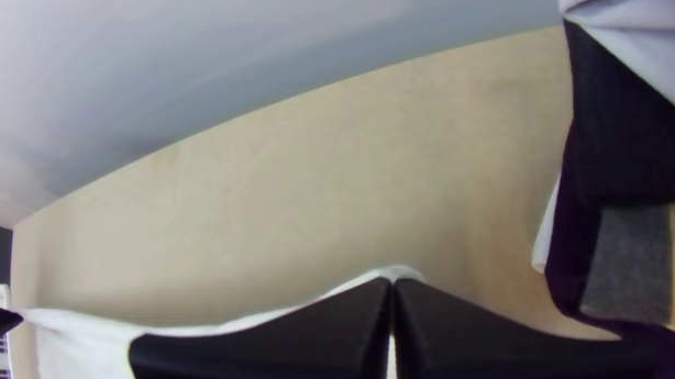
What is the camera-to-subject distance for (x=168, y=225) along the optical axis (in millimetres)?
318

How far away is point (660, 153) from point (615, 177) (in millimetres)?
15

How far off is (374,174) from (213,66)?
29.2 centimetres

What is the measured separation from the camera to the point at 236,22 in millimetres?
367

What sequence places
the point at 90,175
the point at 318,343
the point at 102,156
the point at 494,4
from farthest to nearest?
the point at 90,175 > the point at 102,156 > the point at 494,4 > the point at 318,343

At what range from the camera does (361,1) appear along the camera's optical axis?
348 mm

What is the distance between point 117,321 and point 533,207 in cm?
38.8

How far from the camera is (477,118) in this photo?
0.222 meters

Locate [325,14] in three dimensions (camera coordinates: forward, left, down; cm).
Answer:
(36.4, 1.7, -18.1)

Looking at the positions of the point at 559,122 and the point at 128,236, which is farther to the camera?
the point at 128,236

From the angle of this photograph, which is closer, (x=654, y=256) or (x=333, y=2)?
(x=654, y=256)

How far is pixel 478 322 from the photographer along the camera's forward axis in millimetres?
58

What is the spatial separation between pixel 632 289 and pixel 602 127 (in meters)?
0.047

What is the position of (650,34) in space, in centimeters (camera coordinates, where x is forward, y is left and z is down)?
(6.2, -7.4, -3.9)

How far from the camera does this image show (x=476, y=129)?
22.1 cm

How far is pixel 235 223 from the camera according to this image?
11.15 inches

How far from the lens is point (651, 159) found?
74 millimetres

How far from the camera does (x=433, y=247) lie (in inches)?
8.40

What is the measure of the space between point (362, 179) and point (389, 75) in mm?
79

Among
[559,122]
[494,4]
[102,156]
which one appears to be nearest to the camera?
[559,122]

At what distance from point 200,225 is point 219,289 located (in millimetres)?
57

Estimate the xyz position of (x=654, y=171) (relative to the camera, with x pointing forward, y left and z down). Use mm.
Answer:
(73, -82, -5)

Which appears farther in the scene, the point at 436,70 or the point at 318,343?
the point at 436,70
